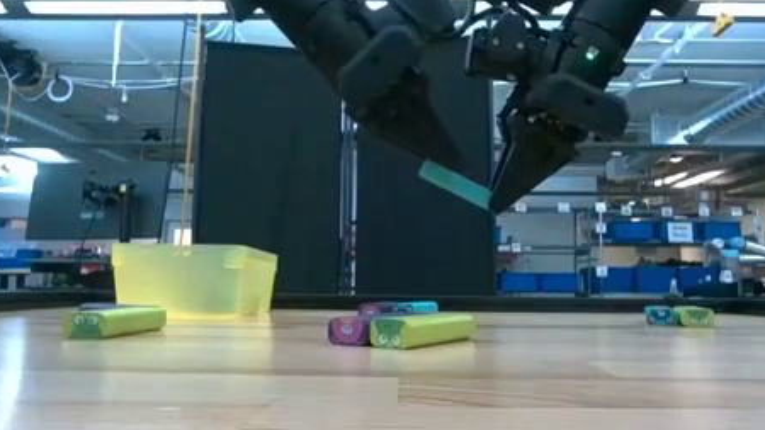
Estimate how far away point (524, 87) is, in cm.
43.9
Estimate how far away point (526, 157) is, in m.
0.425
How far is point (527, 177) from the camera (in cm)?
42.7
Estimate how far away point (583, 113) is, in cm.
35.4
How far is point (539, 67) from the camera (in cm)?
41.3
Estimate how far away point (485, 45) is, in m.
0.407
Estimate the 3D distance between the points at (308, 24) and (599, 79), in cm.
22.2
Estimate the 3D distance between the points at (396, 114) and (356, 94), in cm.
6.4
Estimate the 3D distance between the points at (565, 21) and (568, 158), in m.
0.109
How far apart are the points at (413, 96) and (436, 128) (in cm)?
2.9
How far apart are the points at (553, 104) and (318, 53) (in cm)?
17.9
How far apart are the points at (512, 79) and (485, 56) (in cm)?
4.6
